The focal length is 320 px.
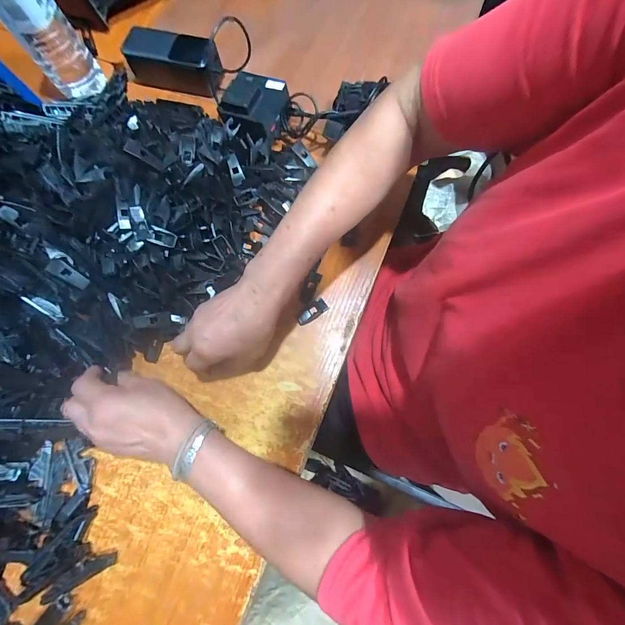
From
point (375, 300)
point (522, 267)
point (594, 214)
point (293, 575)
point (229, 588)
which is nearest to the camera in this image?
point (594, 214)

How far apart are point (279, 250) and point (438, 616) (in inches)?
11.22

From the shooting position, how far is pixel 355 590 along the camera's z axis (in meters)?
0.235

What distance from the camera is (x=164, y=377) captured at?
394mm

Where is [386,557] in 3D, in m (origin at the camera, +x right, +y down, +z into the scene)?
(0.057, 0.189, 0.244)

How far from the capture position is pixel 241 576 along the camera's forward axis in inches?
13.30

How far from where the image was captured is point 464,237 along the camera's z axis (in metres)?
0.274

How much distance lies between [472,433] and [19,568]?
1.622 feet

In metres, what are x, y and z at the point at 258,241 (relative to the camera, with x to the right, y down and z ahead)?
(-0.073, -0.095, 0.424)

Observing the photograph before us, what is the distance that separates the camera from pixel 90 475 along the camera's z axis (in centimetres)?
36.0

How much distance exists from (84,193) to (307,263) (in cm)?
26.3

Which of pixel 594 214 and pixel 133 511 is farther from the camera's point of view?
pixel 133 511

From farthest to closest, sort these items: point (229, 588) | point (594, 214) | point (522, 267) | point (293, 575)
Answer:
point (229, 588) > point (293, 575) > point (522, 267) > point (594, 214)

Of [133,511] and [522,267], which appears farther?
[133,511]

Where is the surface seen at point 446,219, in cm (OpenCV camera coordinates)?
(23.9, -16.6, 56.5)

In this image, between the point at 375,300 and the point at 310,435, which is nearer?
the point at 310,435

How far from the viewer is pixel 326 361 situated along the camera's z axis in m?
0.388

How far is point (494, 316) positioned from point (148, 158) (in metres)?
0.410

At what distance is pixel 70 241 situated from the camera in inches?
13.53

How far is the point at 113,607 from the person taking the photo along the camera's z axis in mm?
336

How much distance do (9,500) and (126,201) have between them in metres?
0.338

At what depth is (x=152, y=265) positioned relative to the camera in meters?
0.381

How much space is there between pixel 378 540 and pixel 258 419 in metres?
0.177
